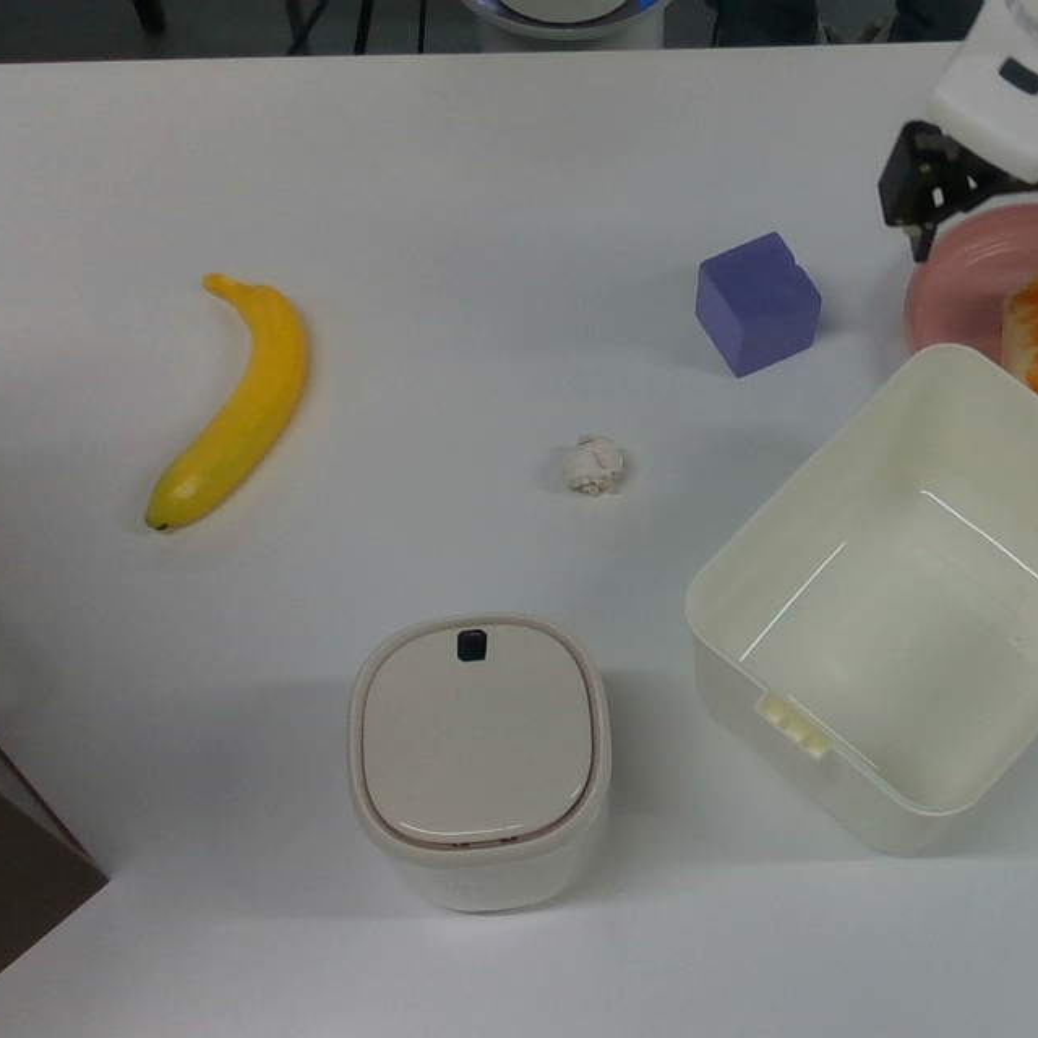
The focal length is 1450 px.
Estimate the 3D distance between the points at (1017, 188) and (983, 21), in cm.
14.7
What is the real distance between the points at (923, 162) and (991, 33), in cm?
10.5
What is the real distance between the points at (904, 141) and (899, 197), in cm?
2.9
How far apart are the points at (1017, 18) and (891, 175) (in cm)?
15.1
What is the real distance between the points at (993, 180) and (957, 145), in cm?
2.9
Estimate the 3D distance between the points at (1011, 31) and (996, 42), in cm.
0.8
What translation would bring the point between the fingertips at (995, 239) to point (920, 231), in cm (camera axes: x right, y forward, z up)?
-4.9, -2.9, -0.2
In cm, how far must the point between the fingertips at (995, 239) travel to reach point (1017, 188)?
6.7
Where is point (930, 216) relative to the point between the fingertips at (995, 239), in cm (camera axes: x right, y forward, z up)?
-4.8, -5.2, 0.1
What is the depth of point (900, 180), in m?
0.790
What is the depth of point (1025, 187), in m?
0.801
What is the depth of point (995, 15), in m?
0.666
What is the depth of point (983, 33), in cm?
66.6
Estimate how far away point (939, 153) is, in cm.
77.3
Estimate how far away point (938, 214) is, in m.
0.813
